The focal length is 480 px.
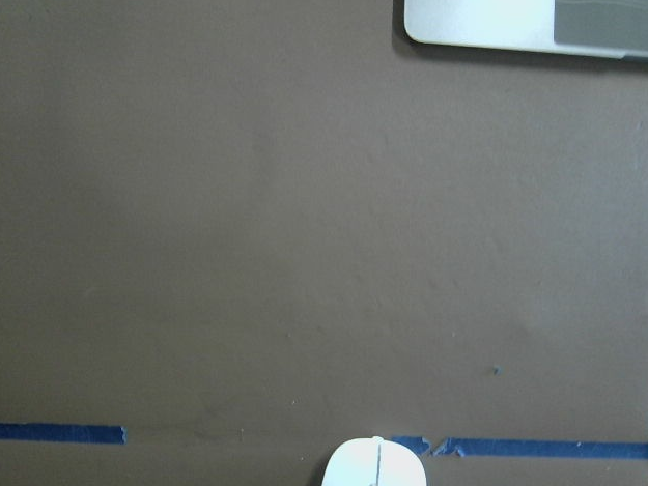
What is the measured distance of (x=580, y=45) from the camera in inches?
10.81

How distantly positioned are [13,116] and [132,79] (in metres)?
0.065

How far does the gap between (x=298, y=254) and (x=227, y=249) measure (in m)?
0.038

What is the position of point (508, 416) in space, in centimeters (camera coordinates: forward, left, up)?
(27.2, -10.5, -9.8)

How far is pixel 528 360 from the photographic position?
27.3 centimetres

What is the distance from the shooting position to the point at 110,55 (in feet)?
0.853

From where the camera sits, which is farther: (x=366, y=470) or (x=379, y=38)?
(x=379, y=38)

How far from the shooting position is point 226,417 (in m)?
0.262

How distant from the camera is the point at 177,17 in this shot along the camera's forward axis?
26.3cm

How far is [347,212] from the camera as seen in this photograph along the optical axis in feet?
0.879

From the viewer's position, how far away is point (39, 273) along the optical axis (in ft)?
0.841

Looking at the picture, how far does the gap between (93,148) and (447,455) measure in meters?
0.257

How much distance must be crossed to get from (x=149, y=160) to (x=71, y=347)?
4.28 inches

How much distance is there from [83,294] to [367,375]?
6.28 inches

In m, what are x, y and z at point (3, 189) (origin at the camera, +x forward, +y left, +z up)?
(0.256, 0.170, 0.029)

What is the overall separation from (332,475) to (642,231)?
223 mm

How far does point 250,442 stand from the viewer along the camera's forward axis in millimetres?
262

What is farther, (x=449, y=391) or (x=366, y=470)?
(x=449, y=391)

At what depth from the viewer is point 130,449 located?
25.8 centimetres

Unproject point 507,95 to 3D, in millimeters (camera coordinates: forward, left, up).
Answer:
(274, -104, 84)
